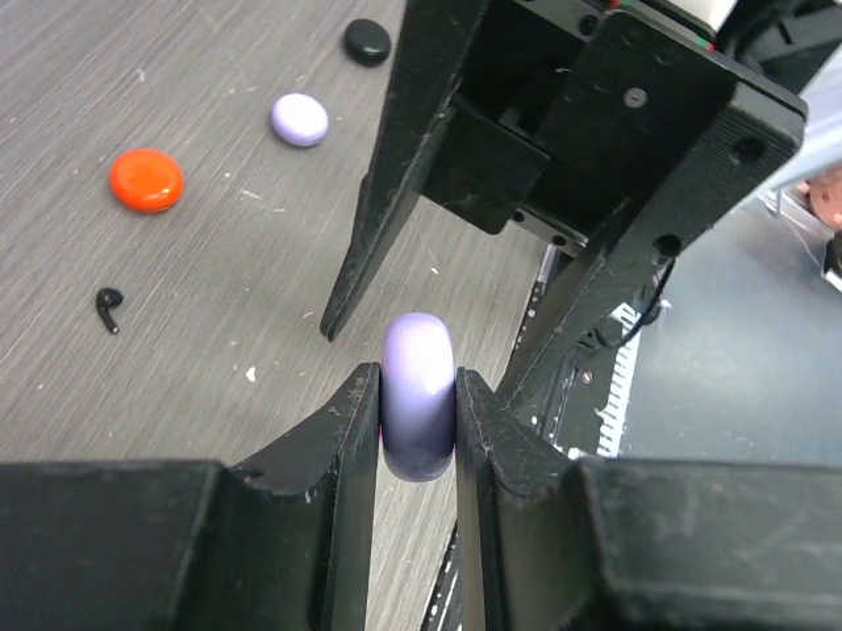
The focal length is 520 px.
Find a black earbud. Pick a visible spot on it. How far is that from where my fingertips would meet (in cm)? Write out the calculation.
Where the fingertips would meet: at (413, 376), depth: about 14.9 cm
Black earbud: at (109, 299), depth: about 35.2 cm
Ahead = object depth - fingertip depth = 35.2 - 14.9 = 20.3 cm
Right of the fingertips: about -21.2 cm
Down from the fingertips: about -3.0 cm
Straight-line distance = sqrt(ahead^2 + right^2 + down^2) = sqrt(20.3^2 + (-21.2)^2 + (-3.0)^2) = 29.5 cm
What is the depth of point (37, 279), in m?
0.349
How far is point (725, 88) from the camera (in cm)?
13.3
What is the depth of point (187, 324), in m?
0.375
